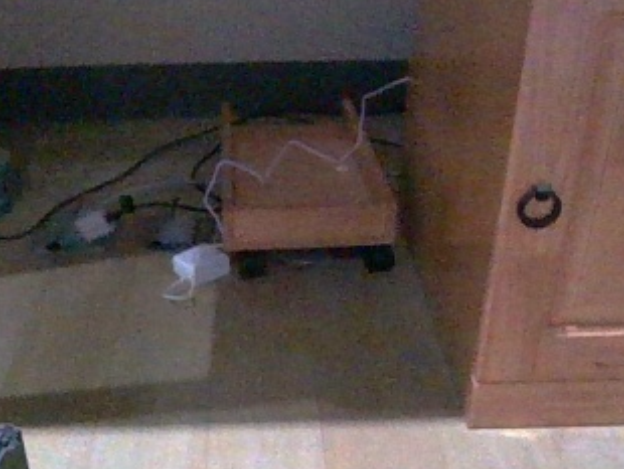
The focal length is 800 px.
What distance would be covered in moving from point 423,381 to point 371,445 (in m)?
0.134

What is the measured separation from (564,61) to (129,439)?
59.8cm

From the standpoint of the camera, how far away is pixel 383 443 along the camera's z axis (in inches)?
34.99

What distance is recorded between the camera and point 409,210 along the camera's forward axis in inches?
48.51

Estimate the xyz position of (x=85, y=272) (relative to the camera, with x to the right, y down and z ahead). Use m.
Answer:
(-0.339, 0.058, 1.185)

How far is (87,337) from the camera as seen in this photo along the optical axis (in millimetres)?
1050

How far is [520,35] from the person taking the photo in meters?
0.736

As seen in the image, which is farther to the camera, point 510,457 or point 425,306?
point 425,306

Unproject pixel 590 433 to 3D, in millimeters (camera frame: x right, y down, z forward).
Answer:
(315, 226, 907)

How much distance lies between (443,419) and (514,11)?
453mm

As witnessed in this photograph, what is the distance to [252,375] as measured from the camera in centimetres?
98.7

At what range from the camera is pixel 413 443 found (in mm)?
890

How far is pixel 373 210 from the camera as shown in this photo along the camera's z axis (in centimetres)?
117.6

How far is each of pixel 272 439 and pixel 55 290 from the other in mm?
440

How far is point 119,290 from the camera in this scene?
1.148 m

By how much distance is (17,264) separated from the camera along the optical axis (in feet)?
3.947

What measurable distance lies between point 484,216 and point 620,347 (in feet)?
0.706

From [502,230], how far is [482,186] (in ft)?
0.236

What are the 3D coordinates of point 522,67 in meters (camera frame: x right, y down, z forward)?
(0.187, -0.149, 0.732)
